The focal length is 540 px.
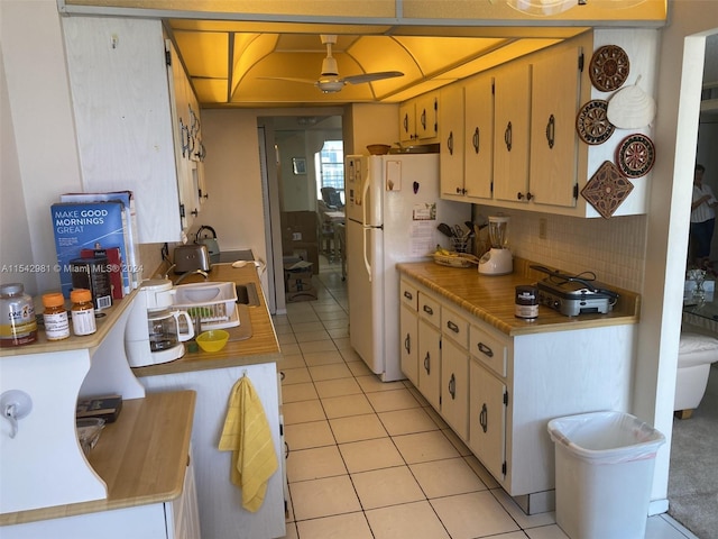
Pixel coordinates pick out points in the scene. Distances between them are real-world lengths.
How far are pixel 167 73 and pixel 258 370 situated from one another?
119 centimetres

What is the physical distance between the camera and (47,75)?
6.25ft

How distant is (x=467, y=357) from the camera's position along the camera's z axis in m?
2.90

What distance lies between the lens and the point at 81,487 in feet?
4.49

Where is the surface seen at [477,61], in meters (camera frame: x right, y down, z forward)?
(0.65, -1.14, 2.98)

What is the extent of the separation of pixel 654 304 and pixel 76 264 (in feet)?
7.52

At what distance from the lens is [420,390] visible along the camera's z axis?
12.1 feet

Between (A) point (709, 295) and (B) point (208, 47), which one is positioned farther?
(A) point (709, 295)

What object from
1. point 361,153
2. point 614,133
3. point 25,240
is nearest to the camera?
point 25,240

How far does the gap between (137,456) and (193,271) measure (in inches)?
97.9

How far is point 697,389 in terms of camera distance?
3363 millimetres

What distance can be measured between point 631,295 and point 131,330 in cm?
219

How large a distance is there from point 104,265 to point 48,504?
64cm

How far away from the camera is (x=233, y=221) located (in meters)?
5.44

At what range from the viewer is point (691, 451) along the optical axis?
3.03 m

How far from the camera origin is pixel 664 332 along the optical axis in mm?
2410

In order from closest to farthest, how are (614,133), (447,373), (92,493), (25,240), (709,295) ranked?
(92,493), (25,240), (614,133), (447,373), (709,295)

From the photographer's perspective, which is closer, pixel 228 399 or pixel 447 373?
pixel 228 399

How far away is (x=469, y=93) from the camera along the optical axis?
3.44 m

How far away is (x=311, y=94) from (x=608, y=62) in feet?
9.41

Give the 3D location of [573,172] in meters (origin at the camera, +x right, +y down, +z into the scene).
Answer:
(0.96, -0.43, 2.44)

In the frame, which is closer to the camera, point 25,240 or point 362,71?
point 25,240

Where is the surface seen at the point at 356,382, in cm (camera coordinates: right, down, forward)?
(-2, 87, 420)
